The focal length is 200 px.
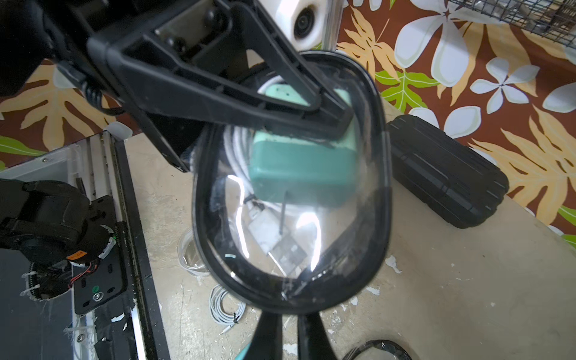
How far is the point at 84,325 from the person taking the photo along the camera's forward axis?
1.024 feet

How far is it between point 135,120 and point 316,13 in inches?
5.18

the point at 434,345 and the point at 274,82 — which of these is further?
the point at 434,345

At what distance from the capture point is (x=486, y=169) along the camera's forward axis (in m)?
0.399

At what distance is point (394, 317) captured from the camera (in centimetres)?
32.7

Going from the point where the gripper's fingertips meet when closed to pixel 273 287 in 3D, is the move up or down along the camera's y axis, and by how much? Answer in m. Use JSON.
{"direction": "up", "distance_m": 0.017}

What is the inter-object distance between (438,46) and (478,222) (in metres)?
0.371

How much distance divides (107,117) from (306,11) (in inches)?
23.71

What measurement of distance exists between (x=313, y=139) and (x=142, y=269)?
0.426m

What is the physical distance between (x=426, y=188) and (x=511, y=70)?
25.5 centimetres

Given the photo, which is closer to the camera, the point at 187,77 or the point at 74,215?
the point at 187,77

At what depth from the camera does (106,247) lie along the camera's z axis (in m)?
0.360

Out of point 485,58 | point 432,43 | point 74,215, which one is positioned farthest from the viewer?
point 432,43

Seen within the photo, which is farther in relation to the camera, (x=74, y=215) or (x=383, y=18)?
(x=383, y=18)

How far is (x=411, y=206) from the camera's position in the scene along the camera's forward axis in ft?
1.410

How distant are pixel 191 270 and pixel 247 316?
0.118 m

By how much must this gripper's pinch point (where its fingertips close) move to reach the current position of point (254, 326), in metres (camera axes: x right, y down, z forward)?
(-0.051, 0.166, 0.223)

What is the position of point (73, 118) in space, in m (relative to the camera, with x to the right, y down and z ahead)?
(-0.500, -0.134, 0.473)

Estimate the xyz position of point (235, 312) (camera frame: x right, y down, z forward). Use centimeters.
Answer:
(-8.3, 19.9, 32.4)

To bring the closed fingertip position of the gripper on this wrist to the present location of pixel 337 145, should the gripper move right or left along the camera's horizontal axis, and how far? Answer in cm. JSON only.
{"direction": "right", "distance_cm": 1.8}

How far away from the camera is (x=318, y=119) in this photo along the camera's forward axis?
75 mm

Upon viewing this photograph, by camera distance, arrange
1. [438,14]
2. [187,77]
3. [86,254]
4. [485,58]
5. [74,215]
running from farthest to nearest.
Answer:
1. [438,14]
2. [485,58]
3. [86,254]
4. [74,215]
5. [187,77]

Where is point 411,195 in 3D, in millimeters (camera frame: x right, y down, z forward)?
(275, 33, 444)

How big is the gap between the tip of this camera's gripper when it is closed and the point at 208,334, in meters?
0.304

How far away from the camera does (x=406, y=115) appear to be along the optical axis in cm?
47.9

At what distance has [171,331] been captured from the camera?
315 millimetres

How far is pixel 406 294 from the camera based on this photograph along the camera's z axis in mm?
344
